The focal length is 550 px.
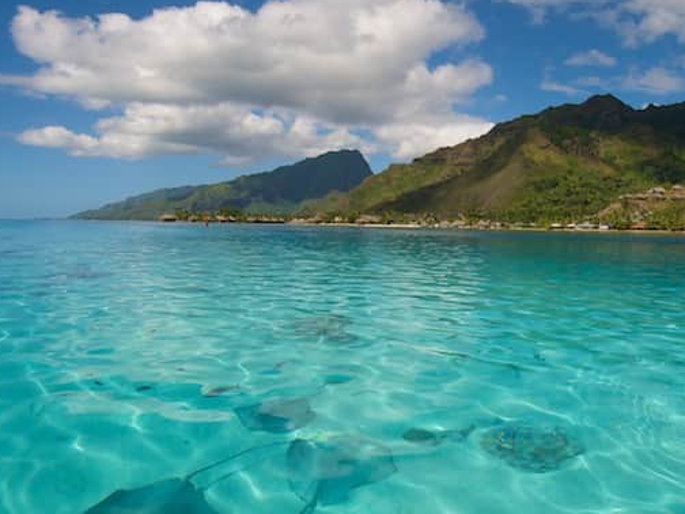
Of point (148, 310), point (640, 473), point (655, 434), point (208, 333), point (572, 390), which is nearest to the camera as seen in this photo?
point (640, 473)

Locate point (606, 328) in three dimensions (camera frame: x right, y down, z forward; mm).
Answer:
(7130, 1939, 13720)

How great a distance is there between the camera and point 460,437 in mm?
6862

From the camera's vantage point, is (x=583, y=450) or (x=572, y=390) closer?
(x=583, y=450)

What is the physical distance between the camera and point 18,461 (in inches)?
258

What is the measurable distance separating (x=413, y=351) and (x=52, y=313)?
1026 cm

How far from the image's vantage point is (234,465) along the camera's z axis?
6.27m

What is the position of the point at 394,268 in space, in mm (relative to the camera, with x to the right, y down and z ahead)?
(3338, 882, 32815)

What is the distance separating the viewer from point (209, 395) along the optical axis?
8.75m

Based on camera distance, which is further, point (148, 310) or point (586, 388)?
point (148, 310)

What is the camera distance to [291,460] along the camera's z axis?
638cm

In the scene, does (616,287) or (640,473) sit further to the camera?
(616,287)

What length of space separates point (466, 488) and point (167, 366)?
21.6 ft

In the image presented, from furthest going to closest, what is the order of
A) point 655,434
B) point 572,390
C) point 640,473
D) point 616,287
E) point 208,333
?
1. point 616,287
2. point 208,333
3. point 572,390
4. point 655,434
5. point 640,473

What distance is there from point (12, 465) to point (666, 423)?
8.22 m

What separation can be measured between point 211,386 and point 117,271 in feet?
71.8

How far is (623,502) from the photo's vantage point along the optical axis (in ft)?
16.7

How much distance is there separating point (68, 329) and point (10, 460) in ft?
24.9

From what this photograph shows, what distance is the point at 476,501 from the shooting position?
532cm

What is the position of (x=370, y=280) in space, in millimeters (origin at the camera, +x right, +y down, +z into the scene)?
(1492, 1279, 26024)

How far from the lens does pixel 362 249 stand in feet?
179

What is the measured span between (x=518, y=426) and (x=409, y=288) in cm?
1548

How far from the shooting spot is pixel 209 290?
22001 millimetres
